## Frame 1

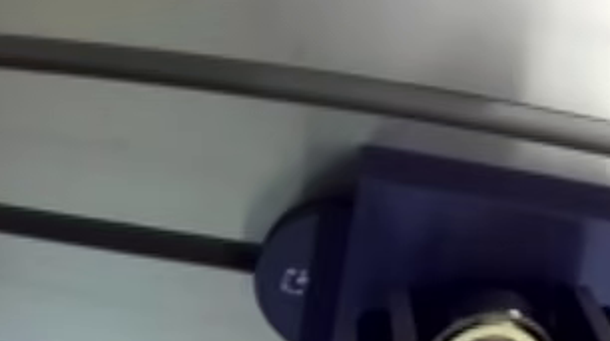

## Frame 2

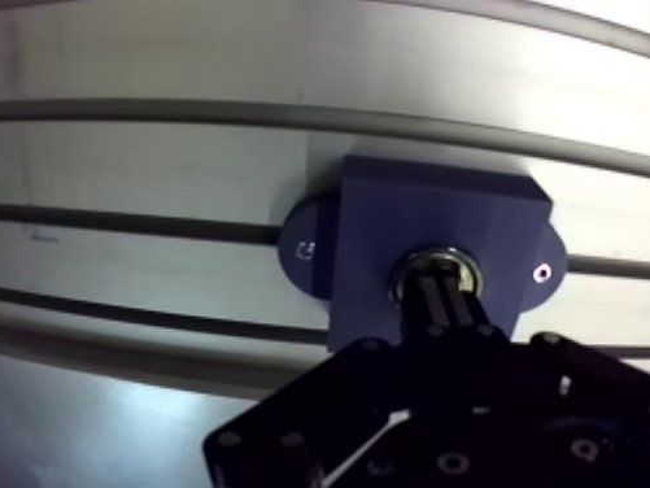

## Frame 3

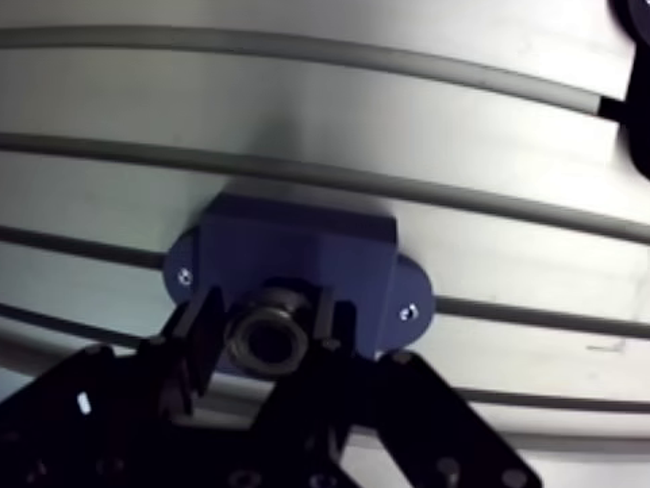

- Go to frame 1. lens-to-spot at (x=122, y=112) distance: 198 millimetres.
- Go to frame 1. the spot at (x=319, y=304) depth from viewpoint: 200 millimetres.
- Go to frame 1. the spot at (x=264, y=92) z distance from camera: 197 millimetres.
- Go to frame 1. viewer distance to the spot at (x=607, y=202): 180 millimetres.
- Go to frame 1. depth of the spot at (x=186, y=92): 194 millimetres.
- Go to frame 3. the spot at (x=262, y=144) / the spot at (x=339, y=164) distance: 32 millimetres.
